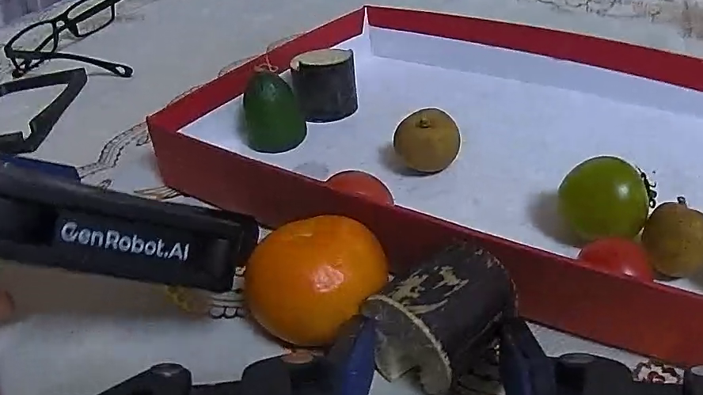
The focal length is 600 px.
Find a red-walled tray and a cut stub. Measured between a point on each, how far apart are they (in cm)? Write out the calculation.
Red-walled tray: pixel (537, 102), depth ≈ 32.0 cm
Cut stub: pixel (436, 320), depth ≈ 13.2 cm
Gap across the image ≈ 9.5 cm
Depth gap = 32.0 - 13.2 = 18.8 cm
Distance = √(gap across the image² + depth gap²) = √(9.5² + 18.8²) = 21.1 cm
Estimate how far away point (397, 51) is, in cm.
37.2
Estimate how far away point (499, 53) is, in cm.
34.3
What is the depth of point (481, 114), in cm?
30.6
